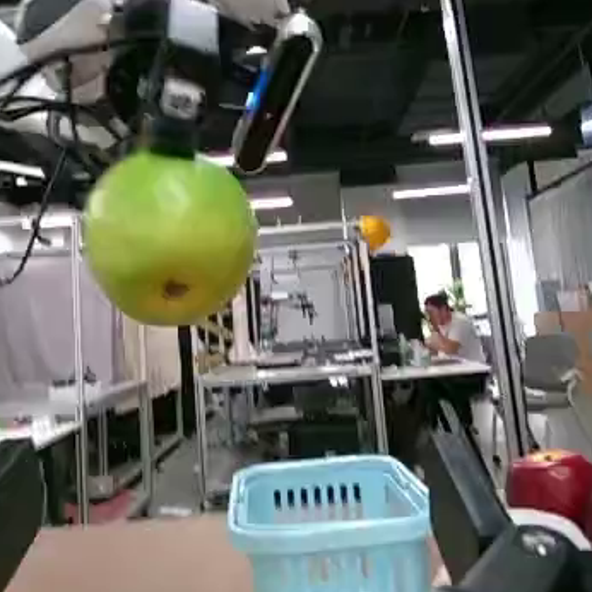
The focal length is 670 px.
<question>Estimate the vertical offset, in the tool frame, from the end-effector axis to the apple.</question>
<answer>Should be 1.9 cm up.</answer>
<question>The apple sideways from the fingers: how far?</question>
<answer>Probably 4.3 cm left.</answer>
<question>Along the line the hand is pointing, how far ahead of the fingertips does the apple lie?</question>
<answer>17.5 cm more.</answer>
